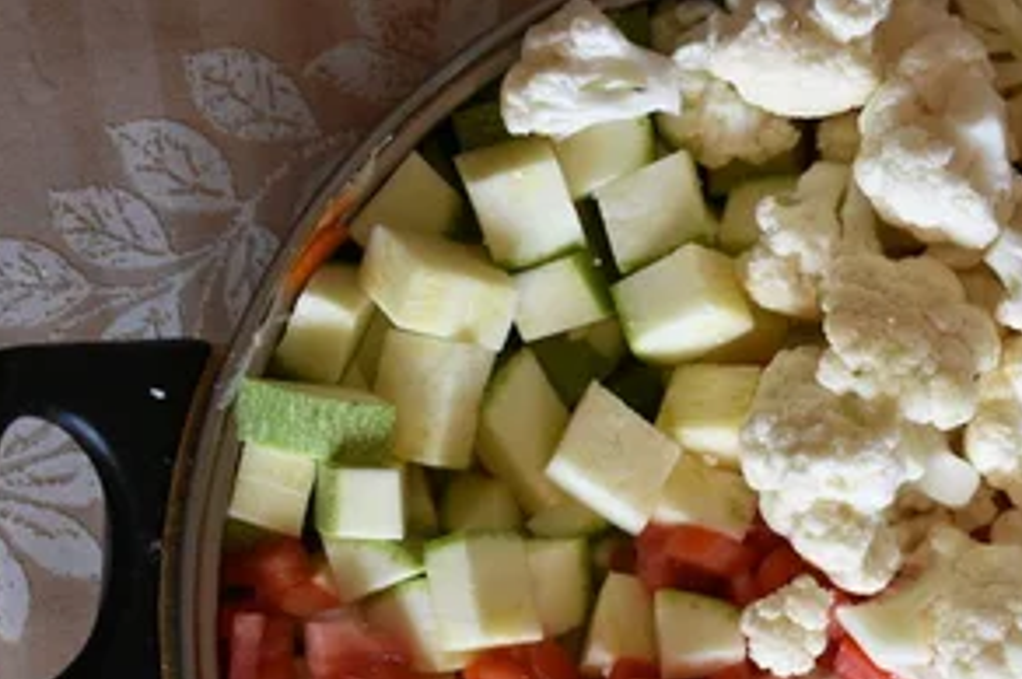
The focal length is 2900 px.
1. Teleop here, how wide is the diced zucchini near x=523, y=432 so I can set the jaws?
1.8 cm.
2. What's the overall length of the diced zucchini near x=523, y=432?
3.2 cm.
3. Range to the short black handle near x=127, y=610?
55.5 cm.
